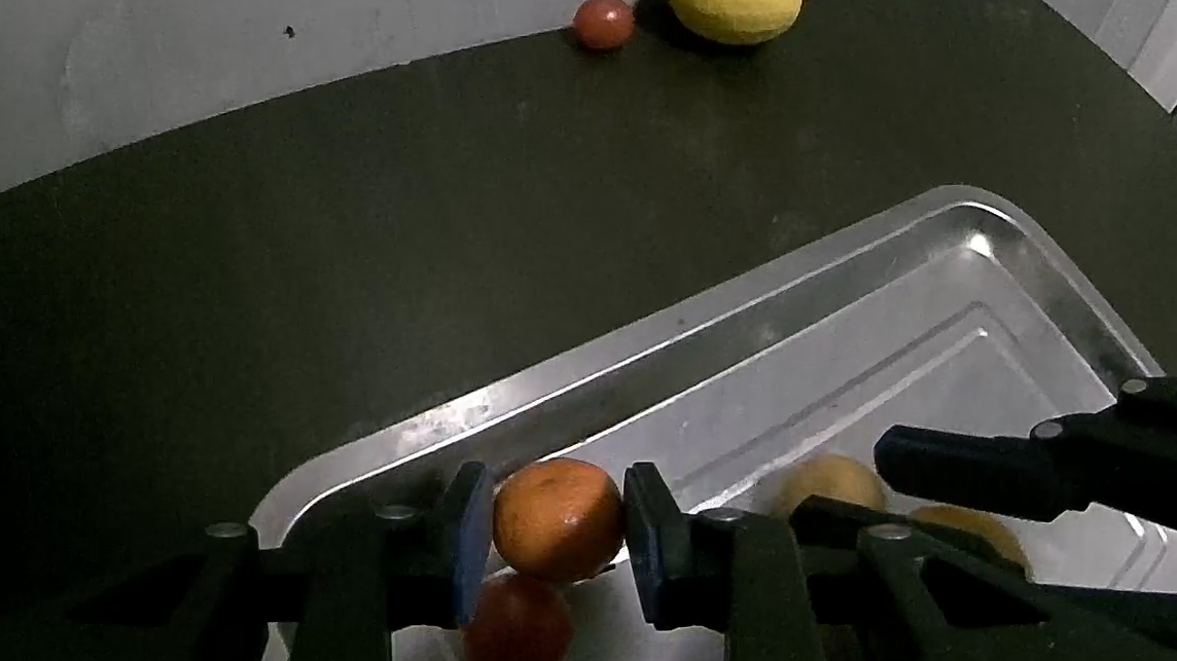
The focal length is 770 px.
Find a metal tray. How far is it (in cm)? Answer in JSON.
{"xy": [940, 310], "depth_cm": 23.4}
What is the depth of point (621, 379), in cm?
19.9
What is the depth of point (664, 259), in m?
0.235
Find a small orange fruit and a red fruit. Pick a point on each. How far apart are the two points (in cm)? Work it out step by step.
Small orange fruit: at (558, 515), depth ≈ 13.4 cm
Red fruit: at (603, 24), depth ≈ 28.4 cm
Offset in the image plane ≈ 14.7 cm
Depth offset = 28.4 − 13.4 = 15.0 cm
Straight-line distance = √(offset in the image plane² + depth offset²) = √(14.7² + 15.0²) = 21.0 cm
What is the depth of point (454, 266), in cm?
22.5
